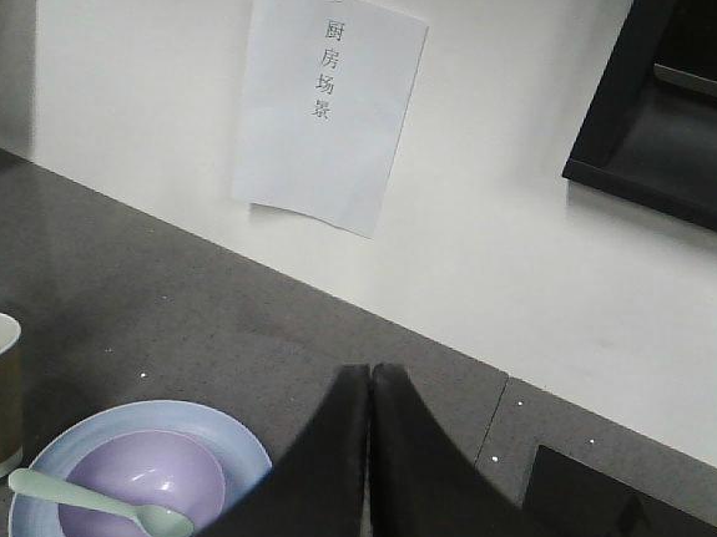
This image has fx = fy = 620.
- lens-to-pixel (183, 275) distance (mm): 878
- range pixel (203, 102) to pixel (71, 187) (mm): 327
- farthest of pixel (203, 102) and pixel (71, 187): pixel (71, 187)
- pixel (349, 465) observed depth (mm): 81
- pixel (474, 170) range from camera (mm): 727
- camera-to-pixel (443, 536) distance (mm): 64
- 3D dist pixel (183, 275) to pixel (40, 523) (mm): 402
